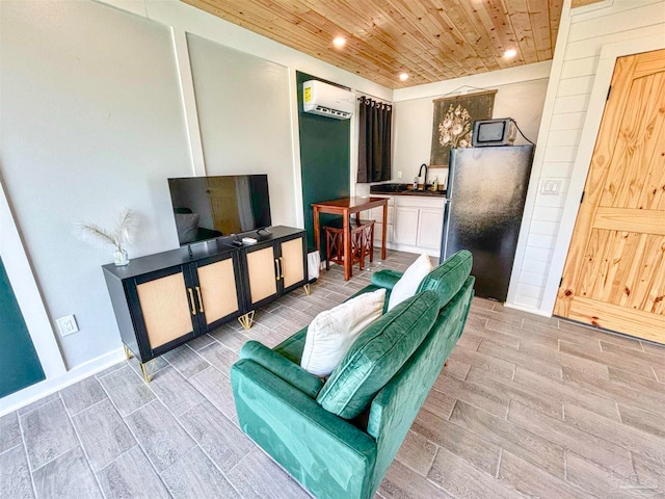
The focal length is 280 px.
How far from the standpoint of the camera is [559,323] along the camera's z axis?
2.44 metres

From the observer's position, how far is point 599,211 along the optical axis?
2.16m

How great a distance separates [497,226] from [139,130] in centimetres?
305

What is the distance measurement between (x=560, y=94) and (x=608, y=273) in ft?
4.79

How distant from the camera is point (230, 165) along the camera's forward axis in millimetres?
2553

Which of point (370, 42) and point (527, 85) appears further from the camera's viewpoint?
point (527, 85)

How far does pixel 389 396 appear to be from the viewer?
2.86 ft

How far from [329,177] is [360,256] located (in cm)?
112

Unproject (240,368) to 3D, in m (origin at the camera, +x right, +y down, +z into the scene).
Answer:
(-0.38, 0.50, 1.17)

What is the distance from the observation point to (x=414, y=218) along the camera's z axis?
4262 millimetres

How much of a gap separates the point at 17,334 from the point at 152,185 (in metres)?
1.18

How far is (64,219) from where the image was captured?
5.70ft

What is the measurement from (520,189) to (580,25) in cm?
118

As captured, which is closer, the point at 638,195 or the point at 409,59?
the point at 638,195

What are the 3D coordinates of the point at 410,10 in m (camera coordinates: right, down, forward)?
(0.60, -1.83, 2.15)

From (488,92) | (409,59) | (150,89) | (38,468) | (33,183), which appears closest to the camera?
(38,468)

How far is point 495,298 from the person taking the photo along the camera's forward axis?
2850 mm

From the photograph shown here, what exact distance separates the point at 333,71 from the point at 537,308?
11.0 ft

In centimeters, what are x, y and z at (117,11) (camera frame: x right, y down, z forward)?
(-136, -151, 178)

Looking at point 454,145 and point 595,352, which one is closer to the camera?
point 595,352

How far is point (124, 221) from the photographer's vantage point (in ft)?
6.41

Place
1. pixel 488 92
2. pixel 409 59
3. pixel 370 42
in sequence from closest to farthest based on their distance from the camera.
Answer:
pixel 370 42
pixel 409 59
pixel 488 92

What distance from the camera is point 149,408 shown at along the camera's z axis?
1656 millimetres
